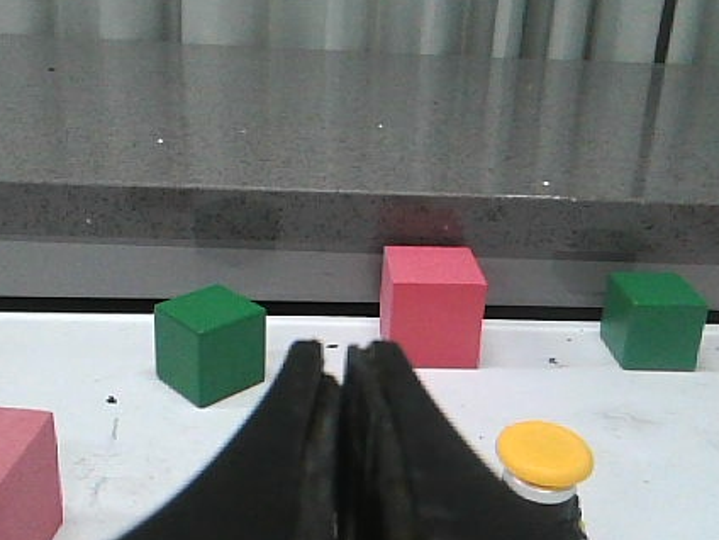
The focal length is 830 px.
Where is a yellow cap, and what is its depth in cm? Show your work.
Pixel: (546, 454)
Endpoints: (499, 455), (592, 455)
Span in the image = 592 - 499 = 93 px
Real span ≈ 3.7 cm
Depth = focal length · real span / span in the image = 830 · 3.7 / 93 = 33.0 cm
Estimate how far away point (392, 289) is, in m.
0.508
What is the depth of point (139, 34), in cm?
116.7
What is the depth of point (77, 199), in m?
0.554
